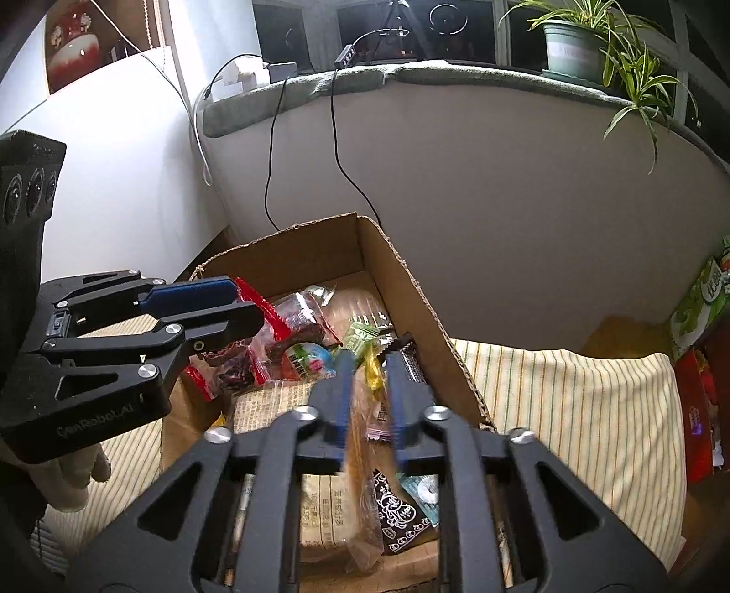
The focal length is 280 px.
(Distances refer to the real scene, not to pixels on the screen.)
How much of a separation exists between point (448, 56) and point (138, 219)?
44.97 inches

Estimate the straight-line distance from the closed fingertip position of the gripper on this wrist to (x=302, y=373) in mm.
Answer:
60

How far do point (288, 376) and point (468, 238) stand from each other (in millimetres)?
413

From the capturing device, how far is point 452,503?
0.045 m

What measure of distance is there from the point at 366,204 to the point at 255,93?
0.305 metres

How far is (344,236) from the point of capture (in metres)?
0.253

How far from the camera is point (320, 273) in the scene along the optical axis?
0.876ft

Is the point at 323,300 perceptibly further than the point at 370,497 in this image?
Yes

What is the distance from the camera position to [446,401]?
14.3cm

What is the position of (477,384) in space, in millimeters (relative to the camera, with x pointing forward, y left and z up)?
(181, -78, -69)

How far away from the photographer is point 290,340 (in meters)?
0.181

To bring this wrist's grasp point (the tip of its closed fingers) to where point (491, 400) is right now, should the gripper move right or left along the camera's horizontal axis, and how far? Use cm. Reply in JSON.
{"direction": "right", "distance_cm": 8.5}

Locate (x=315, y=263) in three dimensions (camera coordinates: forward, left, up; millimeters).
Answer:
(261, 49, 23)

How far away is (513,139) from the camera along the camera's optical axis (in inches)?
12.91

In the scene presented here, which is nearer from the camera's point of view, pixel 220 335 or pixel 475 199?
pixel 220 335

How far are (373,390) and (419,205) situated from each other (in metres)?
0.365

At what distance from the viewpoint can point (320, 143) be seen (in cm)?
43.1

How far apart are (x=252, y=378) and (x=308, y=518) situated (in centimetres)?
9.7

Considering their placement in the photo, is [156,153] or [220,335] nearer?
[220,335]

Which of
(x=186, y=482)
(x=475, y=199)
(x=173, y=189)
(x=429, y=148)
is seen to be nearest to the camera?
(x=186, y=482)

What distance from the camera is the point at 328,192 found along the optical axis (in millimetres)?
498

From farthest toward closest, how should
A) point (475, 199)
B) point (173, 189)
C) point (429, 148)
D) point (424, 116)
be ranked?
point (173, 189), point (475, 199), point (429, 148), point (424, 116)

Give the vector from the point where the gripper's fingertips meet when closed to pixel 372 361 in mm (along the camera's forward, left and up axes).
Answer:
(57, -2, -14)

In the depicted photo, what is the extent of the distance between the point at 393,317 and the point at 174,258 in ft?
1.833

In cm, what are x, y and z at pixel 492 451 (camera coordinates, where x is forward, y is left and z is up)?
(6.2, -3.5, -4.5)

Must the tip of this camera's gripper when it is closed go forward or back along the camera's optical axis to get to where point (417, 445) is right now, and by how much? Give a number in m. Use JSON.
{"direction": "back", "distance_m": 0.060}

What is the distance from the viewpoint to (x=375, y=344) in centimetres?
21.0
